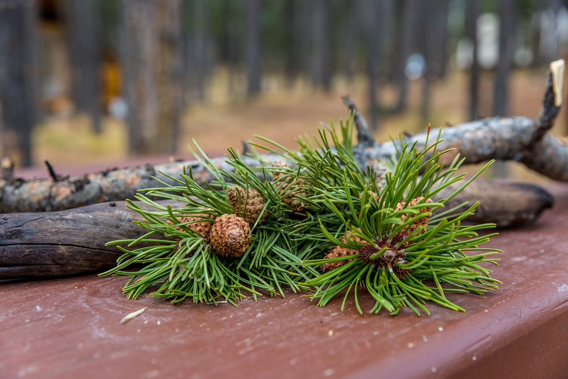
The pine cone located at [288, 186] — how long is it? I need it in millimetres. 40
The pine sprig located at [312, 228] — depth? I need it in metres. 0.445
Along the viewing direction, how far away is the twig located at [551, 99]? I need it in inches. 22.7
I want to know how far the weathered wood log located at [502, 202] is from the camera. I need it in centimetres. 58.3
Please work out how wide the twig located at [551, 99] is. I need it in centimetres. 1.7
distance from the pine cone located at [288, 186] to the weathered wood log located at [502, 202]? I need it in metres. 0.245
